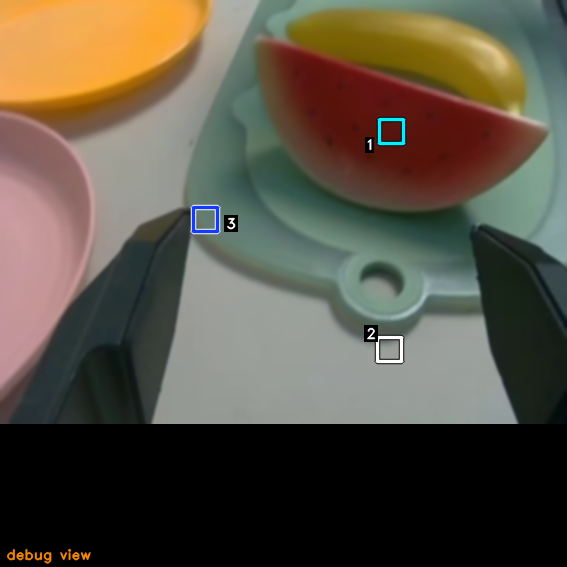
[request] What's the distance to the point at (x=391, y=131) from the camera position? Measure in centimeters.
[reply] 20.9
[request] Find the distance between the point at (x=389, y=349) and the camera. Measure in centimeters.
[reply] 19.6
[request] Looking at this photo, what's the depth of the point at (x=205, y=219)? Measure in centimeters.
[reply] 24.1
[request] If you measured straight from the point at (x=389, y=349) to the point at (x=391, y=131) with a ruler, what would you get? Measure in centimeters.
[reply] 9.0
